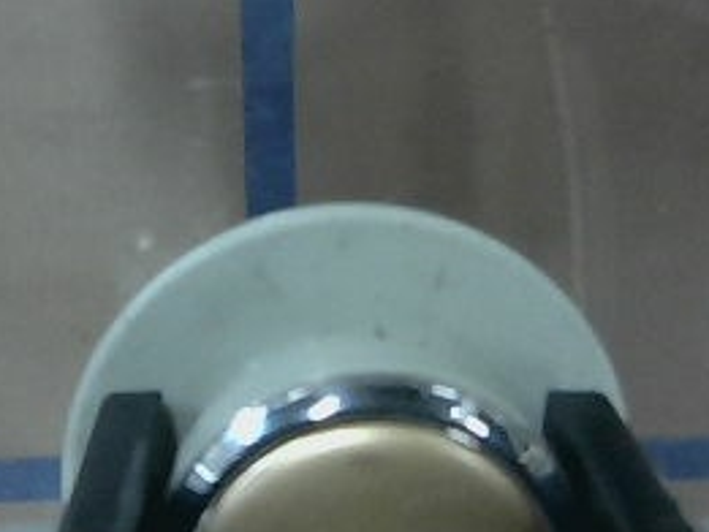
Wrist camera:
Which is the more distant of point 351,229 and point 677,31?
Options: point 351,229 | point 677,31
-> point 677,31
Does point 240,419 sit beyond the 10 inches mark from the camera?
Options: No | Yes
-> No
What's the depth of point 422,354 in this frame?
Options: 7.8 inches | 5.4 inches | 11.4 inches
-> 5.4 inches
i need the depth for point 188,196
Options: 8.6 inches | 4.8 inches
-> 8.6 inches
